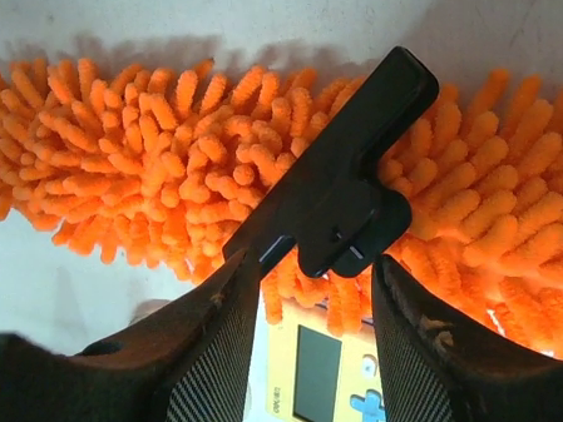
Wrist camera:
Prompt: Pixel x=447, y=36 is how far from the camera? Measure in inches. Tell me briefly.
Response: Pixel x=447, y=36 is at a depth of 6.6 in.

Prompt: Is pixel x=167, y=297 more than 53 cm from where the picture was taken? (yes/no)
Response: No

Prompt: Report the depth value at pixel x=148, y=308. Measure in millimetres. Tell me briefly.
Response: Pixel x=148, y=308 sits 310 mm from the camera.

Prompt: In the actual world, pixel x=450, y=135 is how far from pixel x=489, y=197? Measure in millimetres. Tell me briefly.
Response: Between pixel x=450, y=135 and pixel x=489, y=197, the distance is 23 mm.

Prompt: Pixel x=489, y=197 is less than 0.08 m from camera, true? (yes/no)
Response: No

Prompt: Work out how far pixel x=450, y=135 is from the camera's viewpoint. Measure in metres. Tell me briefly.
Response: From the lens, pixel x=450, y=135 is about 0.150 m away.

